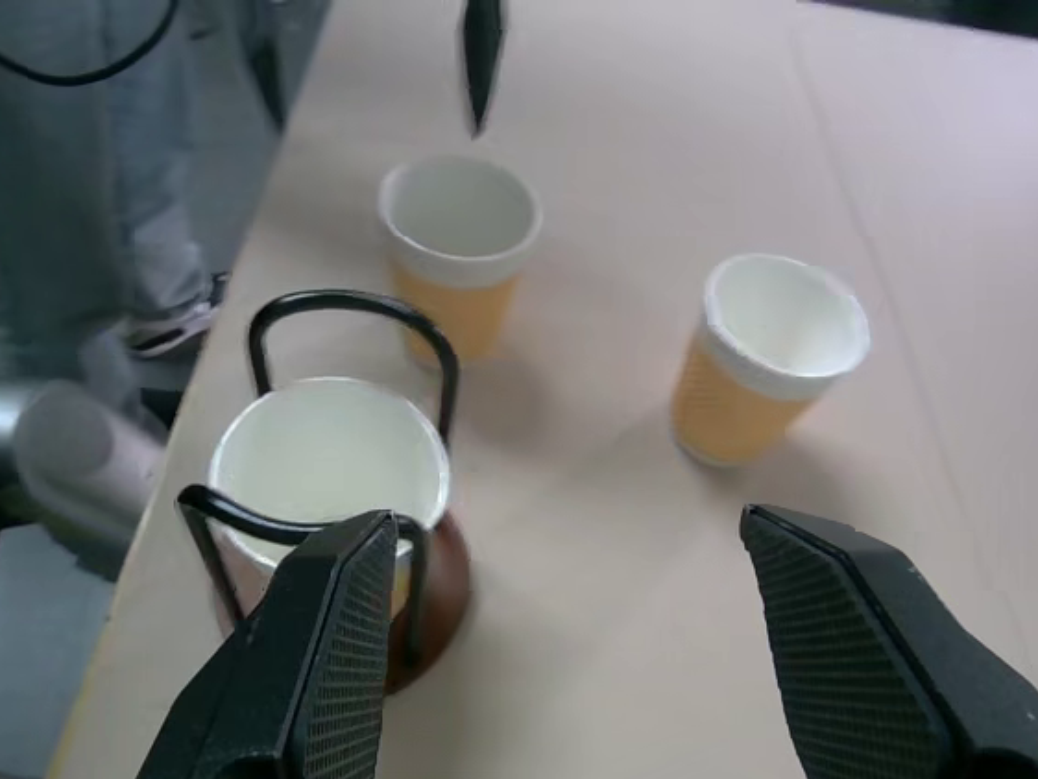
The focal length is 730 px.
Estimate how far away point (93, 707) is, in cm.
27.6
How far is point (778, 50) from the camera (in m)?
0.624
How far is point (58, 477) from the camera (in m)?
0.434
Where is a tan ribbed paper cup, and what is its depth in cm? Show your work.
Position in the image: (785, 331)
Endpoints: (744, 462), (803, 264)
Apparent size = sqrt((803 - 744)**2 + (462 - 264)**2) = 207 px
Real size ~ 9.9 cm
Distance = focal length * real size / apparent size = 730 * 9.9 / 207 = 34.9 cm
